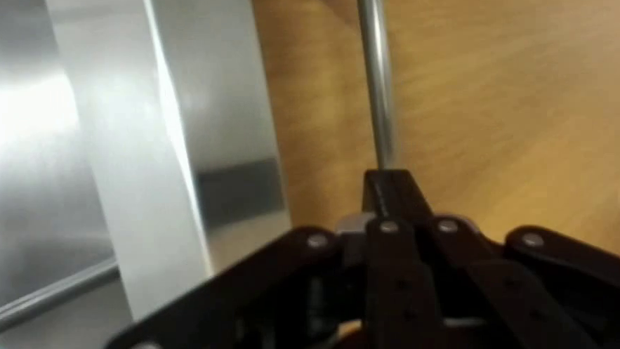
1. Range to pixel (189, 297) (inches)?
Around 4.0 in.
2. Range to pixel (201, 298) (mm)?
Maybe 101 mm.
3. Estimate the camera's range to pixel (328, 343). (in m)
Depth: 0.124 m.
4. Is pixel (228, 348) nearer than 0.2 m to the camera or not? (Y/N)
Y
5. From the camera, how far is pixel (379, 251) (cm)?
It's 11.7 cm away.
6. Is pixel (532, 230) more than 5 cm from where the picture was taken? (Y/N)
Y
